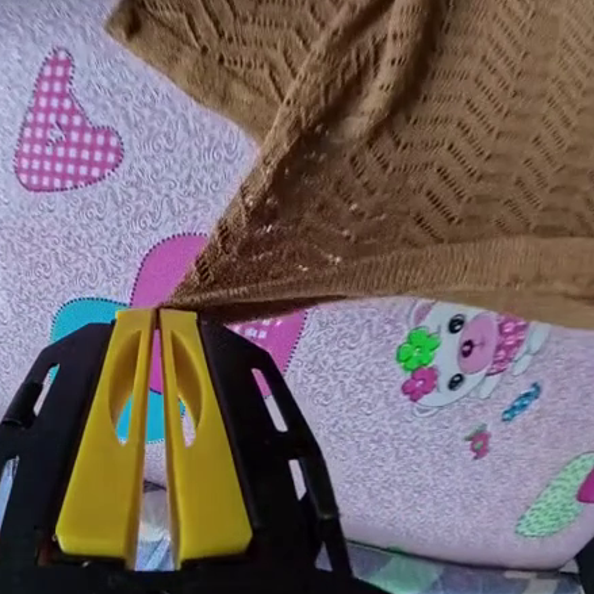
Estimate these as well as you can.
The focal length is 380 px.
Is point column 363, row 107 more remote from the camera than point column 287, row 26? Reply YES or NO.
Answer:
YES.
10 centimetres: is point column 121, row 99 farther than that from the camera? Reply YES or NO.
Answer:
YES.
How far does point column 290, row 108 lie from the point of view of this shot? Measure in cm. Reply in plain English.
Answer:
23.2 centimetres, roughly.
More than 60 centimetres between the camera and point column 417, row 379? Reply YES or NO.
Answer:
NO.
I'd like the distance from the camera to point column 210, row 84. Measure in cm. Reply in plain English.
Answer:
The camera is 21.9 centimetres from point column 210, row 84.
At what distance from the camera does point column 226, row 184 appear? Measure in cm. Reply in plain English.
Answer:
It's about 24.9 centimetres away.
